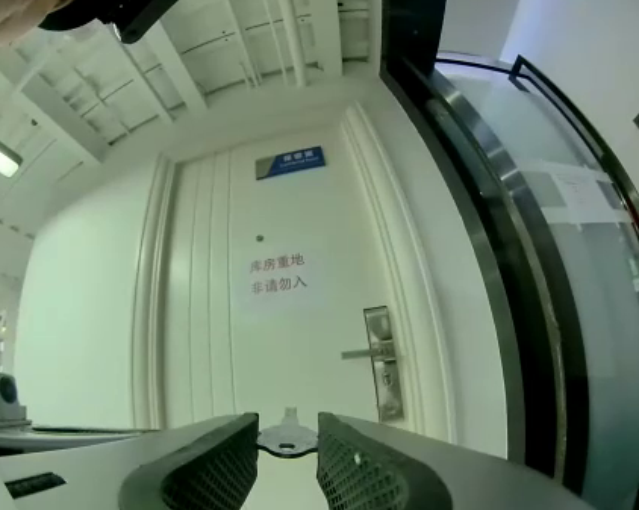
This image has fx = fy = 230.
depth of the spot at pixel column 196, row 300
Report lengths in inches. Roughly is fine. 28 in
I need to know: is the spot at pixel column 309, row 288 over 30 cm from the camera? yes
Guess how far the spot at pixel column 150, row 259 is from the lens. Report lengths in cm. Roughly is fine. 77 cm
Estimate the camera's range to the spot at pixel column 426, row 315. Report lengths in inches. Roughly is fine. 24 in
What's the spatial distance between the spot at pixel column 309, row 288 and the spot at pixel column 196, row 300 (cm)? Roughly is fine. 40 cm
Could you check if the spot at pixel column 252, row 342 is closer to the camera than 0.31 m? no
